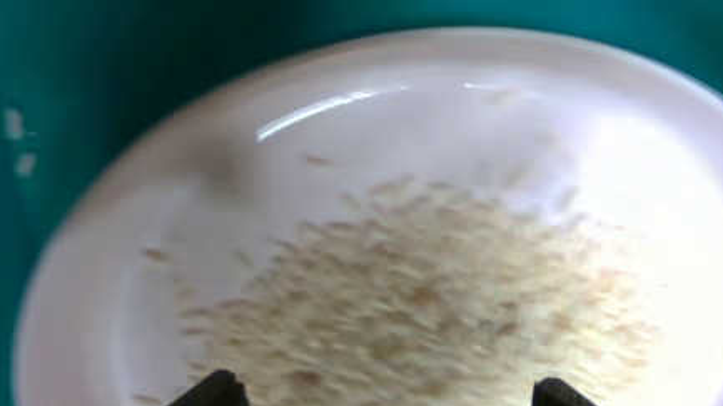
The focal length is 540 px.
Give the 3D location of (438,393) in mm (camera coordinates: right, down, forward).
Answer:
(20, 48, 137)

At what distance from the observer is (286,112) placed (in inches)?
4.22

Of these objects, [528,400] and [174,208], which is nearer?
[174,208]

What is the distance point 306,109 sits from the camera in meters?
0.107

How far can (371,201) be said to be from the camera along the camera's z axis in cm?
11.5

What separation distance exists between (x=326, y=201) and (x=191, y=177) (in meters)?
0.028

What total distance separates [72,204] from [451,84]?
0.281 feet

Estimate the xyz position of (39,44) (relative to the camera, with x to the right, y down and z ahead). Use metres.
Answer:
(-0.062, -0.031, 0.107)

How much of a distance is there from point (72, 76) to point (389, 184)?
6.7cm

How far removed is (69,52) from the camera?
0.354 feet

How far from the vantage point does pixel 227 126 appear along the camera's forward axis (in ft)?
0.360

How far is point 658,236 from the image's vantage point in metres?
0.124

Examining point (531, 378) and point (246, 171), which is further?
point (531, 378)

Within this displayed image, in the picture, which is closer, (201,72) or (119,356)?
(201,72)

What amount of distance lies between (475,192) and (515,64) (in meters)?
0.028

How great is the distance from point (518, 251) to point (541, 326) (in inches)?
0.89

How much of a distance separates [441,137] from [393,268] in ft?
0.106

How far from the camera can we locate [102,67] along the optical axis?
10.9 centimetres

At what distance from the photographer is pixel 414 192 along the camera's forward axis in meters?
0.115

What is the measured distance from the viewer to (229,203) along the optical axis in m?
0.116

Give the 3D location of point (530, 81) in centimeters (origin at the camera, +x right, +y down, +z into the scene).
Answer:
(3.4, -2.4, 10.6)
